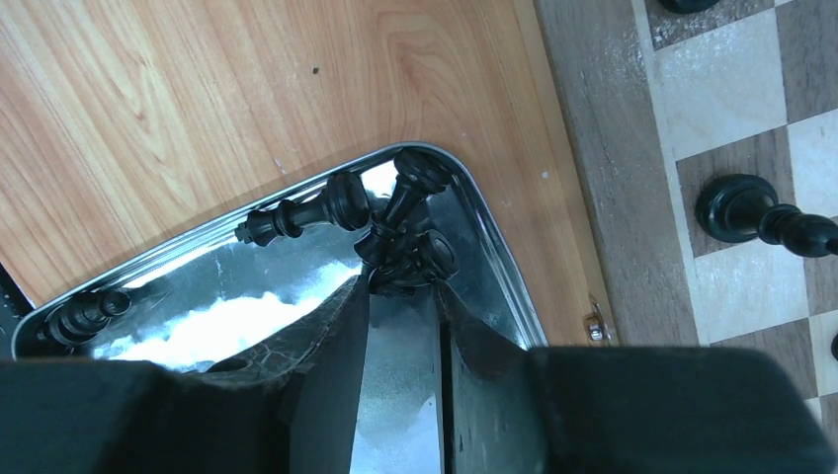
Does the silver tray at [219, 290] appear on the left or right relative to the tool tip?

Left

